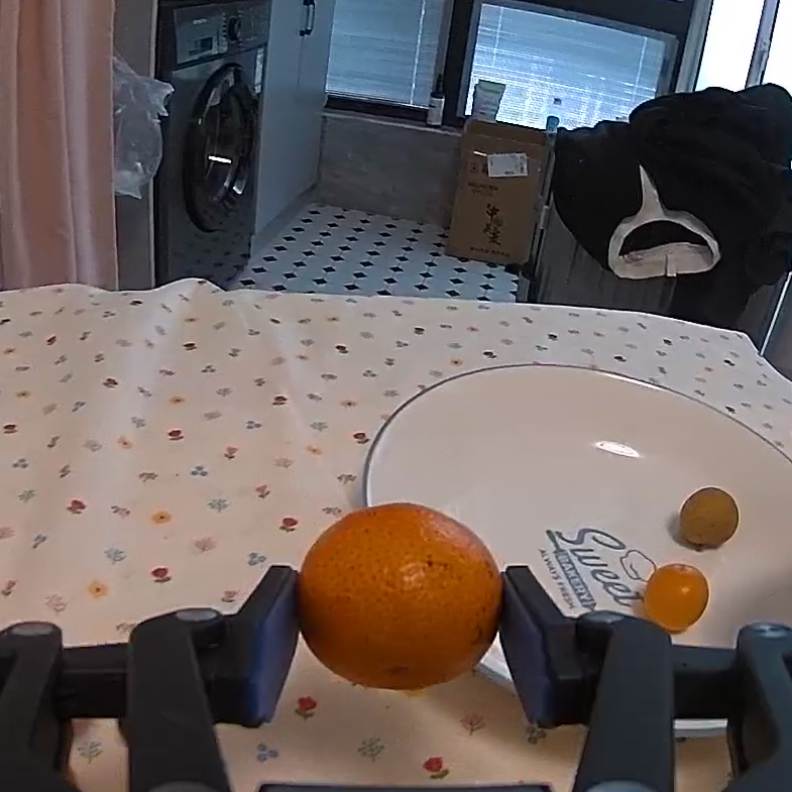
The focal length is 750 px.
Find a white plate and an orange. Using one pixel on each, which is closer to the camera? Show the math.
White plate: at (570, 470), depth ≈ 33.8 cm
Orange: at (397, 584), depth ≈ 13.2 cm
Depths: 13.2 < 33.8
Answer: orange
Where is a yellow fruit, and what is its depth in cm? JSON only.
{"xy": [676, 593], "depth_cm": 26.5}
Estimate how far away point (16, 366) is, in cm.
37.0
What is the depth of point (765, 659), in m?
0.08
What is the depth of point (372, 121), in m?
2.60
